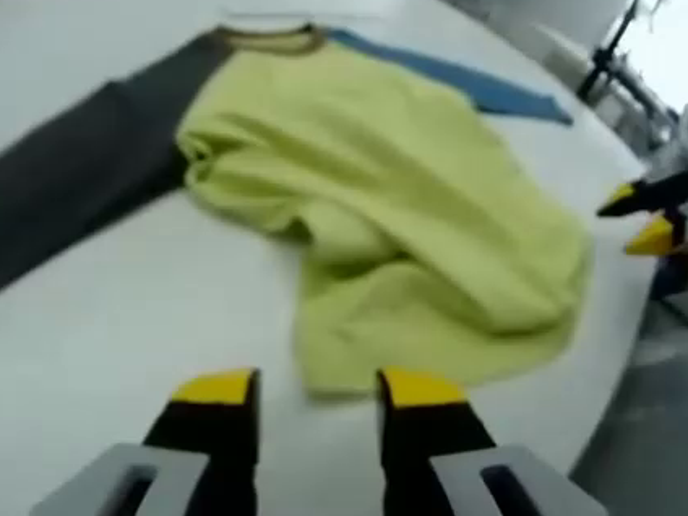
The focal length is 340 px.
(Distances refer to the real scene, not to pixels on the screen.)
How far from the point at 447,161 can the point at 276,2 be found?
0.401 m

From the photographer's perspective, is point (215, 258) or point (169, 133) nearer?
point (215, 258)

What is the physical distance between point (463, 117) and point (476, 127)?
1.7 centimetres

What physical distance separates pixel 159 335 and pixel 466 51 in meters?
0.630

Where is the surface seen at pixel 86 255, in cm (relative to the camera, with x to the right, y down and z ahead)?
(-13.3, 0.2, 14.4)

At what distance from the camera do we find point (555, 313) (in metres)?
0.192

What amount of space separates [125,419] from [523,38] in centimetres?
526.0

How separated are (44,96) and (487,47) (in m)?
0.761

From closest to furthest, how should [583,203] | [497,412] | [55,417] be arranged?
[55,417]
[497,412]
[583,203]

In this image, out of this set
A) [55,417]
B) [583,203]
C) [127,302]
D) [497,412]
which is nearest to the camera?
[55,417]

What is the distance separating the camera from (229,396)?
0.085 meters

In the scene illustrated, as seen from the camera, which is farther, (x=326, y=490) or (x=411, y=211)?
(x=411, y=211)

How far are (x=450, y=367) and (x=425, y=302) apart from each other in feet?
0.123

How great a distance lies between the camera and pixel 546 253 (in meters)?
0.221

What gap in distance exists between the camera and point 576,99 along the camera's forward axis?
61.2 centimetres

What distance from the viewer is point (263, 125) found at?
8.24 inches

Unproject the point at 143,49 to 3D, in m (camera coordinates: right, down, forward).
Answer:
(-0.203, -0.210, 0.261)

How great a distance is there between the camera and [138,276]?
14.9 centimetres

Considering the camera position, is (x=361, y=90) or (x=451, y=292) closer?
(x=451, y=292)

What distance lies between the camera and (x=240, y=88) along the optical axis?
249 millimetres

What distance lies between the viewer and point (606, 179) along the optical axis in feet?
1.301

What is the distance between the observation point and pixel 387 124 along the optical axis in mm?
252

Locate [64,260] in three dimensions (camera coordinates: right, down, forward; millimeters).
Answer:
(-145, 5, 137)
